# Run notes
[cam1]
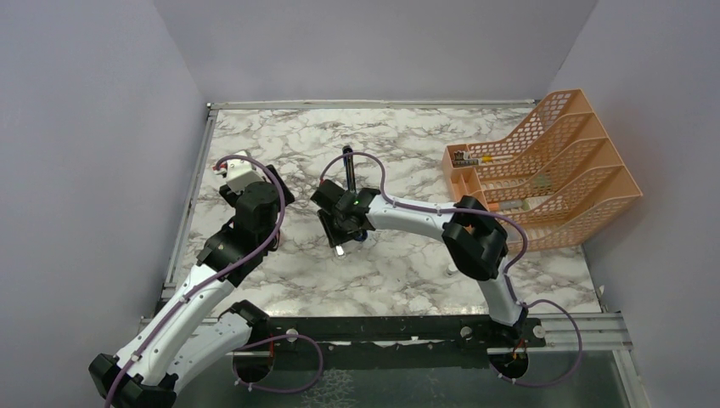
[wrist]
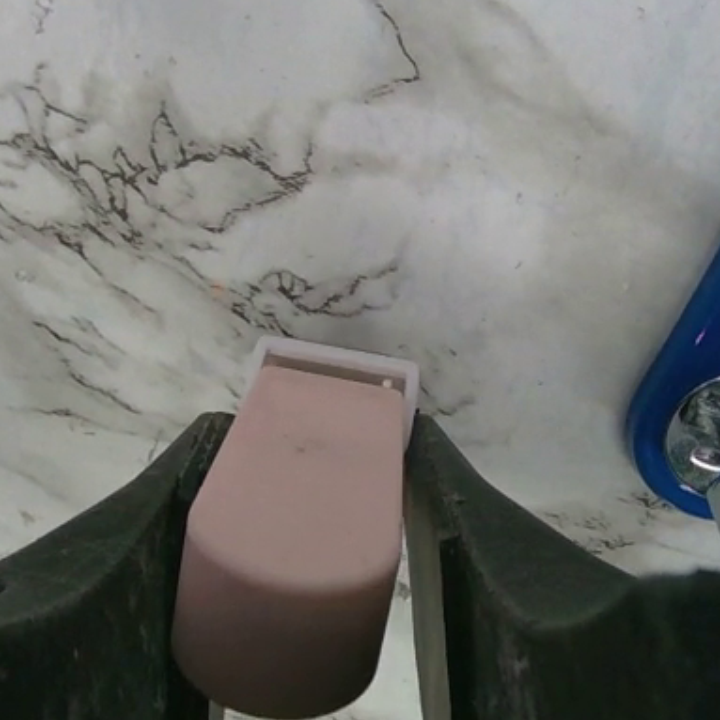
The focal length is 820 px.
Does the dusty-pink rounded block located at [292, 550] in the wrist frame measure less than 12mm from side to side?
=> no
